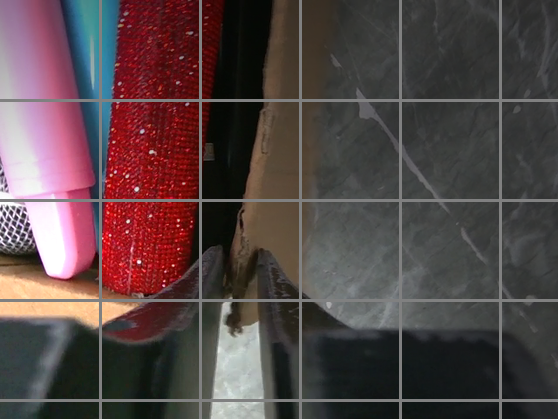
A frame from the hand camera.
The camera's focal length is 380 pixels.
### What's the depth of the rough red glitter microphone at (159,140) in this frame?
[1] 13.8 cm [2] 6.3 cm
1

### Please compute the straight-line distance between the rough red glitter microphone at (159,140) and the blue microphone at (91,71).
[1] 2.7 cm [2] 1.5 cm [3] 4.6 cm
3

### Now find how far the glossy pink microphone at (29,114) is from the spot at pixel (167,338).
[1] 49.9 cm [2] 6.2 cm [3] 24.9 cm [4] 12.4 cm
4

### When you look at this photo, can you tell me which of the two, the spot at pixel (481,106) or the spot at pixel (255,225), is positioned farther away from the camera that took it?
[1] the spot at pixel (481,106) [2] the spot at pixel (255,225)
1

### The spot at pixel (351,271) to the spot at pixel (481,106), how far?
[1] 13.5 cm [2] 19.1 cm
1

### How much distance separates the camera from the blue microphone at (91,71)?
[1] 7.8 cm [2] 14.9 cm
2

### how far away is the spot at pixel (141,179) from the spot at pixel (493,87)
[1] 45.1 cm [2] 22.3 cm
2

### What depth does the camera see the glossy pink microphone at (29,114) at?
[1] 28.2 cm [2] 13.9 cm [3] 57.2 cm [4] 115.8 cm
2

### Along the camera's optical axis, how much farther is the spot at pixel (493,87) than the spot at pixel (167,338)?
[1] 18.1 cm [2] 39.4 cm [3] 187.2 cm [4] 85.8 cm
1

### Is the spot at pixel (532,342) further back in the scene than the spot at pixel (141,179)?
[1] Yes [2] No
1

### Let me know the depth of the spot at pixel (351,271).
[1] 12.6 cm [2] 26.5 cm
2

